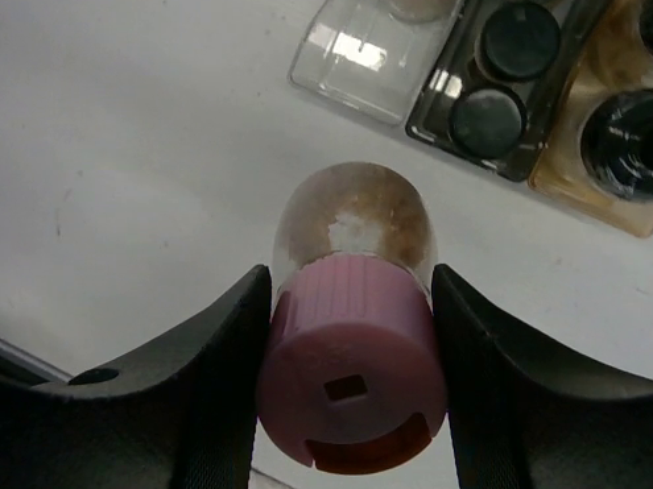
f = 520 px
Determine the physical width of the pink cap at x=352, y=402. approximately 0.039m
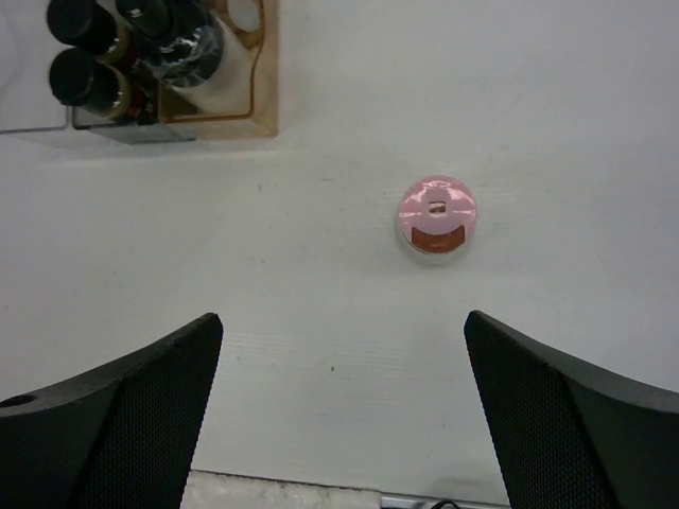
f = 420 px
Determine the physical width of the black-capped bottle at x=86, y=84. approximately 0.037m
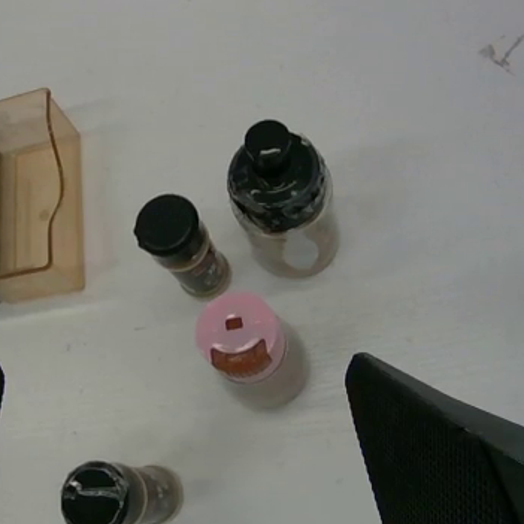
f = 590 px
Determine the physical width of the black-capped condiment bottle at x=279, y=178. approximately 0.060m
